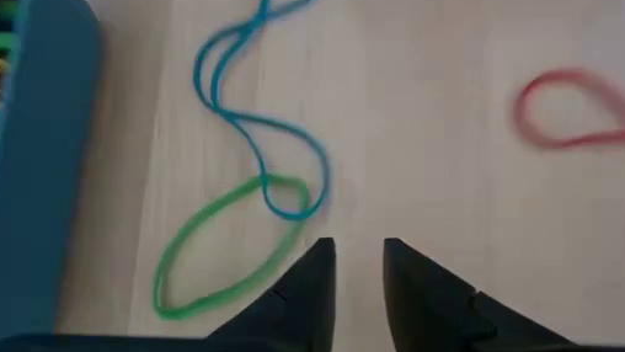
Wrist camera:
[INFO] closer: the surface at (442, 15) or the surface at (107, 44): the surface at (442, 15)
[INFO] estimated depth of the surface at (395, 43): 16.6 centimeters
[INFO] the surface at (314, 75) to the surface at (359, 325) dist: 10.1 centimeters
[INFO] distance from camera to the surface at (345, 191): 15.5 centimeters
[INFO] the surface at (359, 325) camera distance: 14.2 centimeters
